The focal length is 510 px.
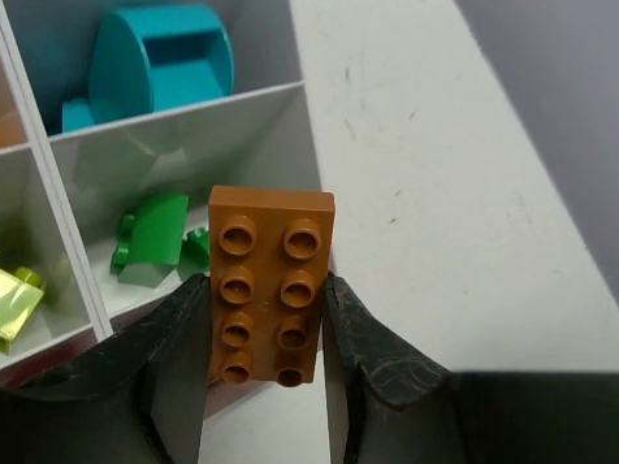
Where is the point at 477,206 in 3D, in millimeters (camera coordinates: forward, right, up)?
(396, 129, 20)

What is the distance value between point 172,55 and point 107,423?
0.449 feet

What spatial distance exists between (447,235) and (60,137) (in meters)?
0.289

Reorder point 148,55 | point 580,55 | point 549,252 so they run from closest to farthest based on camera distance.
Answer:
point 148,55 < point 549,252 < point 580,55

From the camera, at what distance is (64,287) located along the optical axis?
0.163 m

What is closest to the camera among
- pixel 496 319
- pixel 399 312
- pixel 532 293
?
pixel 399 312

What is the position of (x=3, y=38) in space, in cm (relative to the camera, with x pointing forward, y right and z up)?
(12.6, -7.8, 4.9)

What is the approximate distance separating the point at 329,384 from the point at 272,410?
155 millimetres

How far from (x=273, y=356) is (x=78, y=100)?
5.14 inches

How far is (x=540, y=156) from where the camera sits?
50.8 cm

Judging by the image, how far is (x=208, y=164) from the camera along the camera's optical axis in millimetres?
222

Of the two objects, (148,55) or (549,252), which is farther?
(549,252)

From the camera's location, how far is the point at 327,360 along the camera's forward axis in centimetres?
12.8

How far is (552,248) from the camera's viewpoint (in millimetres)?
428

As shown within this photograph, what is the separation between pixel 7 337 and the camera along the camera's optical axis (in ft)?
0.517

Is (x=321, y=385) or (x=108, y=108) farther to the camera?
(x=321, y=385)

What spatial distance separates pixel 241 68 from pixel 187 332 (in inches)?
5.49

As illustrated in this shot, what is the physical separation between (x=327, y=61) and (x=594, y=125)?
269 millimetres

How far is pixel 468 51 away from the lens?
1.475ft

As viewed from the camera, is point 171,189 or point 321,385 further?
point 321,385

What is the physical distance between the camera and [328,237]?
13.0 centimetres

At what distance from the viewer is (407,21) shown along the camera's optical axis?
1.373 feet

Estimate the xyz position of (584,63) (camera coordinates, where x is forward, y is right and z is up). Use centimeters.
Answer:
(45.7, 24.2, 14.9)
